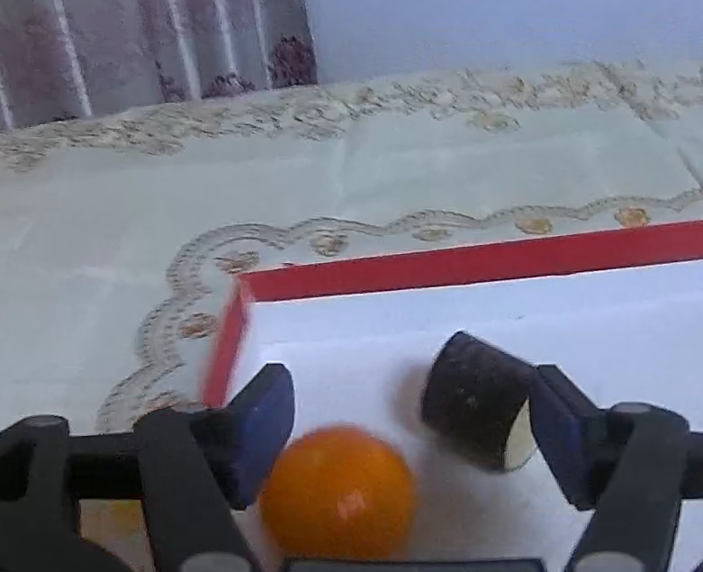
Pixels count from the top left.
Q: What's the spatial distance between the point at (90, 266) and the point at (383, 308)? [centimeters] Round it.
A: Roughly 18 centimeters in a straight line.
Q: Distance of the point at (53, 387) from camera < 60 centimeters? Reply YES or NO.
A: YES.
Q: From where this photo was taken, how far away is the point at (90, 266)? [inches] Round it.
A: It's roughly 14 inches from the lens.
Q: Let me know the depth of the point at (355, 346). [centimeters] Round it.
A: Looks like 27 centimeters.
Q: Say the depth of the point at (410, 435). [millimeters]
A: Its depth is about 225 millimeters.
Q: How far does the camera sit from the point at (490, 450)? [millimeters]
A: Roughly 196 millimeters.
